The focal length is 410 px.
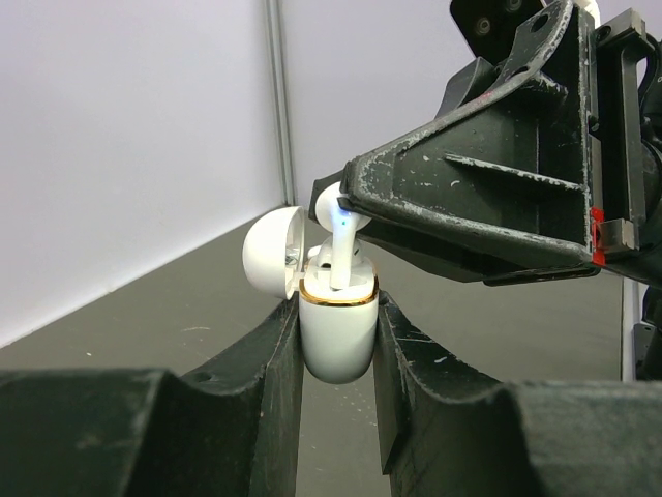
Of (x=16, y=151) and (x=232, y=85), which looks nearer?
(x=16, y=151)

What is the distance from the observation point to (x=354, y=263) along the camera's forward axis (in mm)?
115

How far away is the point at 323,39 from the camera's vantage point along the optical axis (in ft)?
2.72

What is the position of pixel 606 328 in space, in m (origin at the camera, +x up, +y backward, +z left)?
(-0.107, -0.536, -0.362)

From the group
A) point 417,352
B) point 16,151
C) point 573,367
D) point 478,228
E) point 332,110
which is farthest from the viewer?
point 332,110

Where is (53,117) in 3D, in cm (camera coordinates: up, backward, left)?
(18.5, -56.1, 39.8)

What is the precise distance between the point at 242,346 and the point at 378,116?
80.0 cm

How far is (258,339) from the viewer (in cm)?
9.8

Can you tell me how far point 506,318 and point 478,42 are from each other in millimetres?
442

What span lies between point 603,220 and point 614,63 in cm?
6.1

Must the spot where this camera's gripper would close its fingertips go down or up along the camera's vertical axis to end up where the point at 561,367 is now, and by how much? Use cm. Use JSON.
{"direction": "down", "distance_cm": 12.2}

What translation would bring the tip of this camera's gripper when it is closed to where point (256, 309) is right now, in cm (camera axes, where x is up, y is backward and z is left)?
(-7.0, -45.5, 12.1)

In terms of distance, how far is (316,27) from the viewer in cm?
82.7

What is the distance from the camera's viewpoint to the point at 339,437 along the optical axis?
0.40m

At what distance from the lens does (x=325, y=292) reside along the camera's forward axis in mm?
107

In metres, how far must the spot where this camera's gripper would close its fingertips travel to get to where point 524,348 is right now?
0.44

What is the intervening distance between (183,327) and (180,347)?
0.147ft

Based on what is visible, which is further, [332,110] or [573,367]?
[332,110]

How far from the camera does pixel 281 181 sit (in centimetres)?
102.1

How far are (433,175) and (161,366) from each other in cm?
48.4

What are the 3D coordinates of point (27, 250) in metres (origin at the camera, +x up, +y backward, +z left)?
(-0.001, -0.571, 0.442)

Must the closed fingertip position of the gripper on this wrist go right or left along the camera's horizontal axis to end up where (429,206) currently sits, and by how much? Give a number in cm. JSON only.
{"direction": "right", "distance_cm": 2.6}

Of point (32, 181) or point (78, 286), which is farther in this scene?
point (78, 286)

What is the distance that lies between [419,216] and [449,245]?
0.04 m

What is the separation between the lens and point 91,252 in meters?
0.65

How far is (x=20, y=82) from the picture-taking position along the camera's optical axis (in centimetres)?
52.2

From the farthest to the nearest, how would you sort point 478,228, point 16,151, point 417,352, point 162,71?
point 162,71
point 16,151
point 478,228
point 417,352
